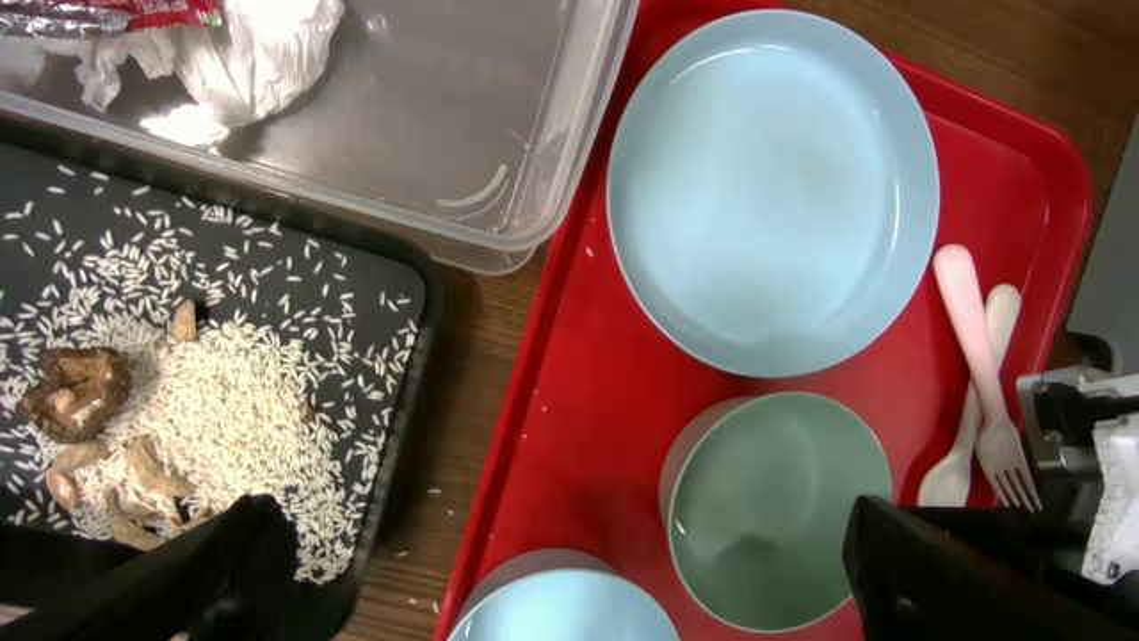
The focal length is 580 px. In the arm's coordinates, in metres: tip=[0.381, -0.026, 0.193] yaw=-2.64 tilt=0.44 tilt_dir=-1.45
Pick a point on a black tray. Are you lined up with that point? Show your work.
Black tray: pixel (48, 561)
Going straight down, the gripper lands at: (501, 370)
Offset right in the picture: about -0.201 m
Offset up in the picture: about -0.081 m
Picture right, in the arm's axes = (cos(yaw), sin(yaw)) = (cos(-2.64), sin(-2.64)) = (-0.877, -0.481)
Picture up, in the arm's axes = (-sin(yaw), cos(yaw)) = (0.481, -0.877)
Move = offset right * picture right + offset up * picture up = -0.201 * (-0.877, -0.481) + (-0.081) * (0.481, -0.877) = (0.137, 0.168) m
New position = tip + move = (0.381, -0.026) + (0.137, 0.168) = (0.518, 0.142) m
Distance to move = sqrt(0.137^2 + 0.168^2) = 0.217 m
Lined up (within 0.02 m)? 0.217 >= 0.02, so no
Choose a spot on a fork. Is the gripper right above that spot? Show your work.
Fork: pixel (1002, 460)
Going straight down, the gripper lands at: (501, 370)
Offset right in the picture: about 0.288 m
Offset up in the picture: about -0.054 m
Picture right, in the arm's axes = (cos(yaw), sin(yaw)) = (cos(-2.64), sin(-2.64)) = (-0.877, -0.481)
Picture up, in the arm's axes = (-sin(yaw), cos(yaw)) = (0.481, -0.877)
Move = offset right * picture right + offset up * picture up = 0.288 * (-0.877, -0.481) + (-0.054) * (0.481, -0.877) = (-0.279, -0.091) m
New position = tip + move = (0.381, -0.026) + (-0.279, -0.091) = (0.102, -0.117) m
Distance to move = sqrt((-0.279)^2 + (-0.091)^2) = 0.293 m
Lined up (within 0.02 m)? 0.293 >= 0.02, so no
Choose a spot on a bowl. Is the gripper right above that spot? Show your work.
Bowl: pixel (773, 194)
Going straight down, the gripper lands at: (501, 370)
Offset right in the picture: about 0.145 m
Offset up in the picture: about 0.095 m
Picture right, in the arm's axes = (cos(yaw), sin(yaw)) = (cos(-2.64), sin(-2.64)) = (-0.877, -0.481)
Picture up, in the arm's axes = (-sin(yaw), cos(yaw)) = (0.481, -0.877)
Move = offset right * picture right + offset up * picture up = 0.145 * (-0.877, -0.481) + 0.095 * (0.481, -0.877) = (-0.081, -0.153) m
New position = tip + move = (0.381, -0.026) + (-0.081, -0.153) = (0.300, -0.179) m
Distance to move = sqrt((-0.081)^2 + (-0.153)^2) = 0.173 m
Lined up (within 0.02 m)? 0.173 >= 0.02, so no
